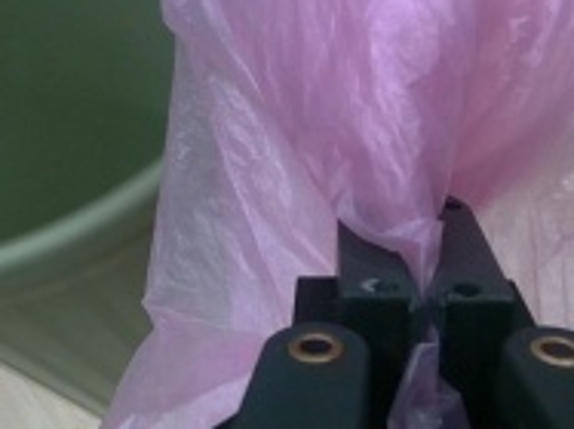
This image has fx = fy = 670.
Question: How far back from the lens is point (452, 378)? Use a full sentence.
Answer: Point (452, 378) has a depth from the camera of 8.1 cm.

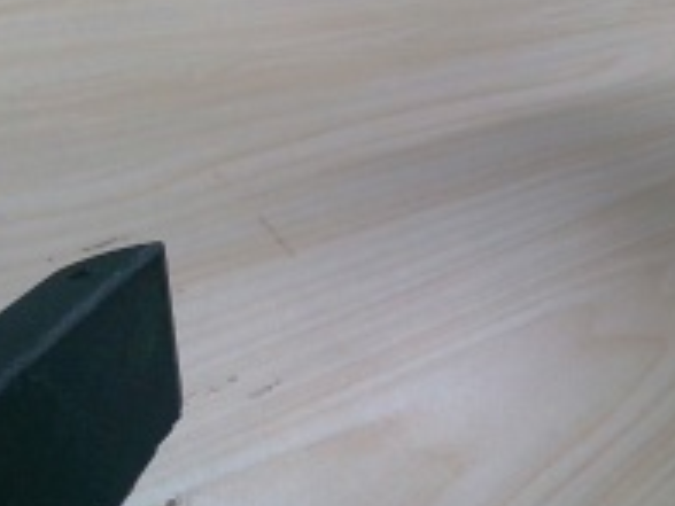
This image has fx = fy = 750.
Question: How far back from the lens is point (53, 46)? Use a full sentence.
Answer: Point (53, 46) has a depth from the camera of 29.0 cm.

